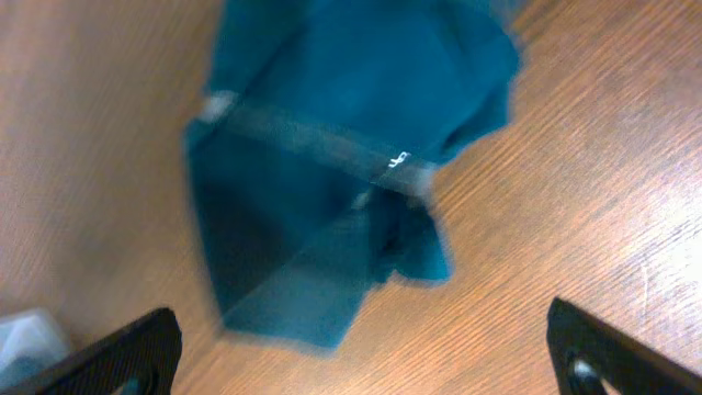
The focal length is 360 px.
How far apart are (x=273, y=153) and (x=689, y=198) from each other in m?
0.199

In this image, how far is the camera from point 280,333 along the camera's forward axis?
23.4 centimetres

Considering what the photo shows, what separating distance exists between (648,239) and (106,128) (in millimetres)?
343

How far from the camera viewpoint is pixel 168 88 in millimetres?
241

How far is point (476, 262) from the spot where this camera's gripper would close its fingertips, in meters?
0.114

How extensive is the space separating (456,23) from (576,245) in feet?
0.395

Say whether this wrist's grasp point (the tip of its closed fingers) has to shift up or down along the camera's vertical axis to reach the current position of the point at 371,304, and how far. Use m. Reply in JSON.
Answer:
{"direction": "down", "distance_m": 0.029}

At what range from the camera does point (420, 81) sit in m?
0.175

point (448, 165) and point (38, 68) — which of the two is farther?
point (38, 68)

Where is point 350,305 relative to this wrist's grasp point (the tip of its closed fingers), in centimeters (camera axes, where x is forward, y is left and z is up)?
(11.9, -0.2, -3.1)

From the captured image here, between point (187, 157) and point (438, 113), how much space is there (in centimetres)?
16.4

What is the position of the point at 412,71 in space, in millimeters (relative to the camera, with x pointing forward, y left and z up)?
(174, -32, 61)

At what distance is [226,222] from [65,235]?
0.589 feet

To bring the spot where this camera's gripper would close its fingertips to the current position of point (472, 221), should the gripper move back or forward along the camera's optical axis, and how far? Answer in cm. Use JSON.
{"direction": "forward", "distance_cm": 8.9}

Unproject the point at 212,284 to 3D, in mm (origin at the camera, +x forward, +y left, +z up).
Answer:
(247, 94, -62)

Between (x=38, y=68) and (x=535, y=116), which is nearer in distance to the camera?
(x=535, y=116)

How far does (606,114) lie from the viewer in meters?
0.158

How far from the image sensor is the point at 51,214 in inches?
11.97

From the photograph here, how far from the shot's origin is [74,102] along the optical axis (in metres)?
0.276

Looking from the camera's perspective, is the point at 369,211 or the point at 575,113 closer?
the point at 575,113

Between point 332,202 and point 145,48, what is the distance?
173 millimetres

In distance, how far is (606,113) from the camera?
158 mm

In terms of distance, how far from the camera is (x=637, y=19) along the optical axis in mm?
149

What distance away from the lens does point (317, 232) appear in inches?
8.26

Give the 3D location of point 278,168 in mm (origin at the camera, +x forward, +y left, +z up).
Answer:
(207, 41, 16)
